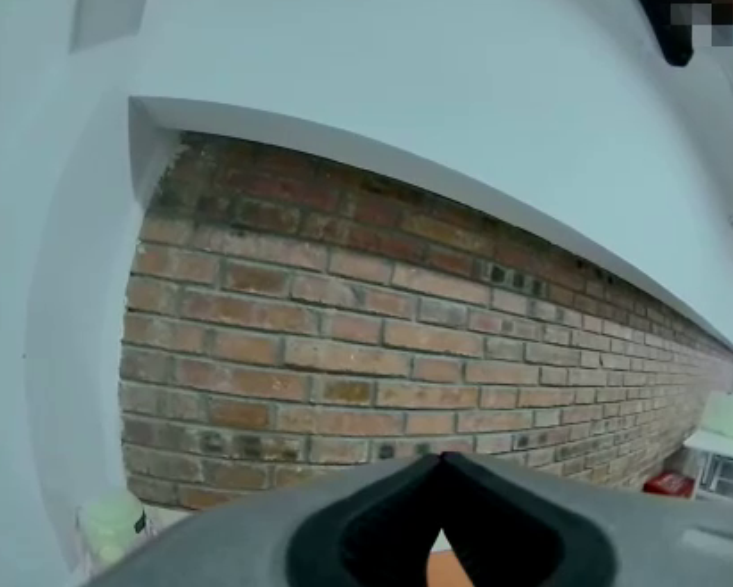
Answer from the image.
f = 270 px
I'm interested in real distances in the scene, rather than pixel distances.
Q: Kindly provide the distance between point column 578, row 266 and point column 491, row 190.
A: I get 47.3 centimetres.
Q: I'd like the distance from the camera to point column 286, row 300.
A: Depth: 49.2 centimetres.
Q: Distance from camera: which is greater, point column 234, row 268 or point column 666, row 491?
A: My answer is point column 666, row 491.
Q: Is point column 578, row 266 or is point column 569, row 209 the farther one from the camera?
A: Point column 578, row 266 is the farther one.
Q: Give an estimate of the distance between point column 234, row 268 and point column 286, row 300.
A: 10.7 centimetres or so.
